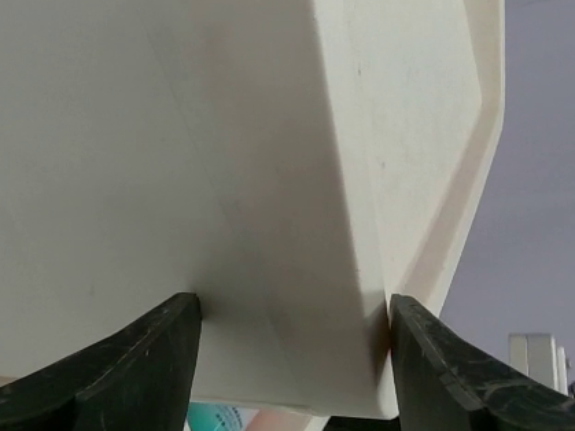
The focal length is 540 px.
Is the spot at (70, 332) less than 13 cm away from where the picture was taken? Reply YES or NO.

NO

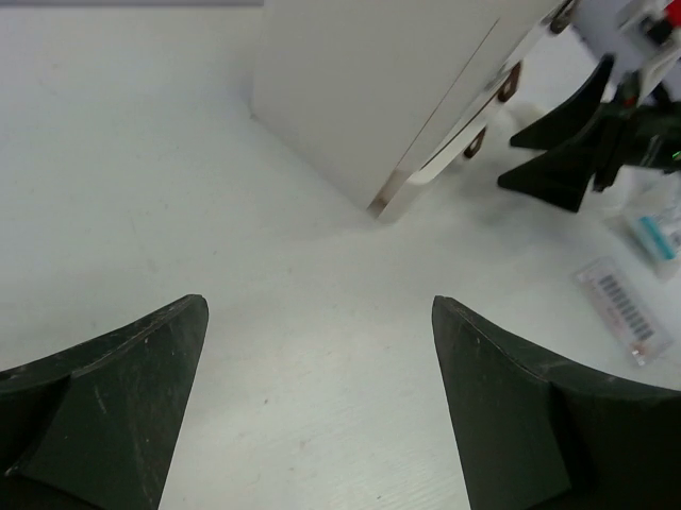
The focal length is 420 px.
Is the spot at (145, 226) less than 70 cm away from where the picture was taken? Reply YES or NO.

YES

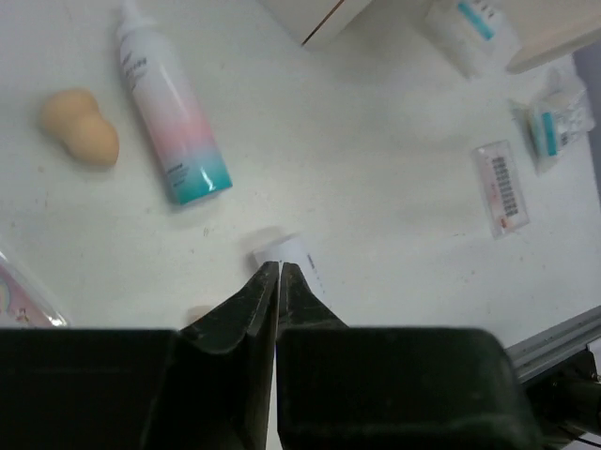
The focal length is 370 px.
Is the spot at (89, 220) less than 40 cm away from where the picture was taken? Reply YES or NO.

YES

